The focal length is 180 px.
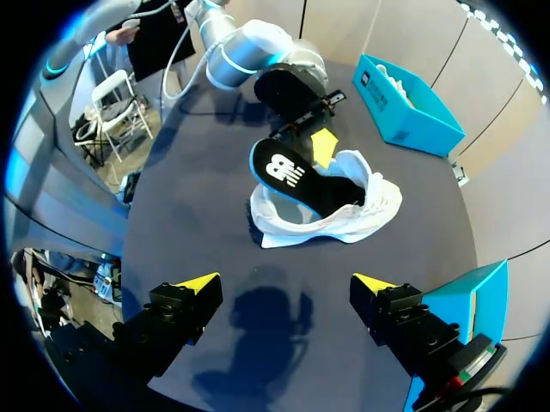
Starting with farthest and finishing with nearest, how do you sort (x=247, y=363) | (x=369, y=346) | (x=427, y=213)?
(x=427, y=213)
(x=369, y=346)
(x=247, y=363)

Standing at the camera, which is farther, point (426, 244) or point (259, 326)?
point (426, 244)

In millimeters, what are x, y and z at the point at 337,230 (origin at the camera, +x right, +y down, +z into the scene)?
(77, 30, 269)

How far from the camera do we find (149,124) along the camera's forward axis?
1.391 meters

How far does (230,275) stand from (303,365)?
0.208 meters

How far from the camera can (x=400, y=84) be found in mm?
407

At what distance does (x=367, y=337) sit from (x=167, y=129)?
695 millimetres

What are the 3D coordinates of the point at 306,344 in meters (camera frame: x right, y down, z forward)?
(0.033, 0.227, 0.245)

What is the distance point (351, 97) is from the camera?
50.3 cm

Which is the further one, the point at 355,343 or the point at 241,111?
the point at 241,111

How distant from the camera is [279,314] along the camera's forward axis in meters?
0.264

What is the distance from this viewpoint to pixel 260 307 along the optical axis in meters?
0.265

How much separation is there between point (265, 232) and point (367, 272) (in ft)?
0.669

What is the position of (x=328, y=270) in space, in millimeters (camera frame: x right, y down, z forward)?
(72, 104, 297)

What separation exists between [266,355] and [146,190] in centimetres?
42.0

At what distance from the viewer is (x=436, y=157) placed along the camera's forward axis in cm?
44.7

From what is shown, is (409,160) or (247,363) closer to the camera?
(247,363)

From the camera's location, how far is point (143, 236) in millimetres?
286

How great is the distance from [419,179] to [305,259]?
0.387 m

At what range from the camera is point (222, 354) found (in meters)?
0.225

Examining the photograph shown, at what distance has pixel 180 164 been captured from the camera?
0.353 m

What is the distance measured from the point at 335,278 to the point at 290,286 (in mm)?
79

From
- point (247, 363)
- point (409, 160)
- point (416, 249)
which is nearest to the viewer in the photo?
point (247, 363)
